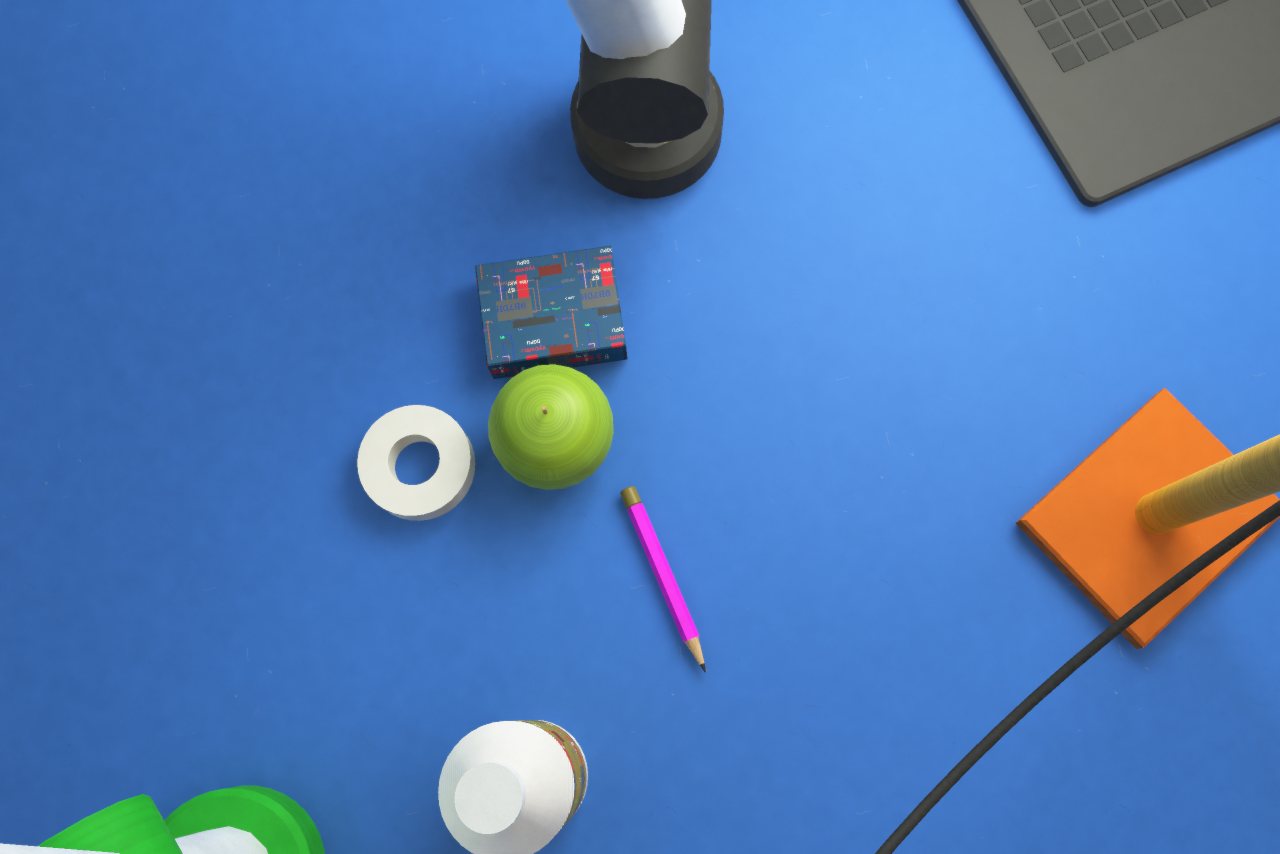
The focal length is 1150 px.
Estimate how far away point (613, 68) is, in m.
0.638
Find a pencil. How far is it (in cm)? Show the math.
Position in the image: (662, 572)
Edges: (626, 488), (705, 671)
Size in the image = √((705 − 626)² + (671 − 488)²) = 199 px
Physical size ≈ 12.0 cm
Distance = focal length × physical size ÷ size in the image = 1150 × 12.0 ÷ 199 = 69.3 cm
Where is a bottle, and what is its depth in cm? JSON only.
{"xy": [512, 786], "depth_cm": 50.6}
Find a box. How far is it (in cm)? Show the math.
Position in the image: (550, 311)
Edges: (482, 322), (619, 302)
Size in the image = √((619 − 482)² + (322 − 302)²) = 138 px
Physical size ≈ 8.6 cm
Distance = focal length × physical size ÷ size in the image = 1150 × 8.6 ÷ 138 = 71.7 cm
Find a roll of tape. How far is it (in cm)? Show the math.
Position in the image: (394, 440)
Edges: (375, 422), (457, 503)
Size in the image = √((457 − 375)² + (503 − 422)²) = 115 px
Physical size ≈ 7.3 cm
Distance = focal length × physical size ÷ size in the image = 1150 × 7.3 ÷ 115 = 73.0 cm
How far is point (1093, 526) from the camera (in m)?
0.691
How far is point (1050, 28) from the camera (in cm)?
77.5
